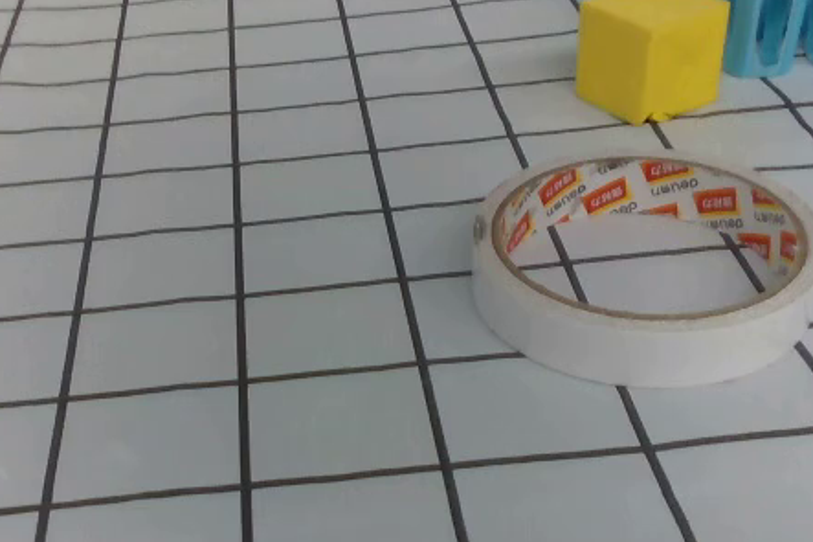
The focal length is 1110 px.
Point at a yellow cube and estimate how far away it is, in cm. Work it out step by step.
Location: (652, 46)
Edges: (578, 43), (721, 58)
Apparent size = √((721 - 578)² + (58 - 43)²) = 144 px
Real size ≈ 4.8 cm
Depth = focal length × real size / apparent size = 1110 × 4.8 / 144 = 37.0 cm
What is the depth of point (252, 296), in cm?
33.2
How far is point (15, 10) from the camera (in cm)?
53.2
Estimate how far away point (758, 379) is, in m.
0.28
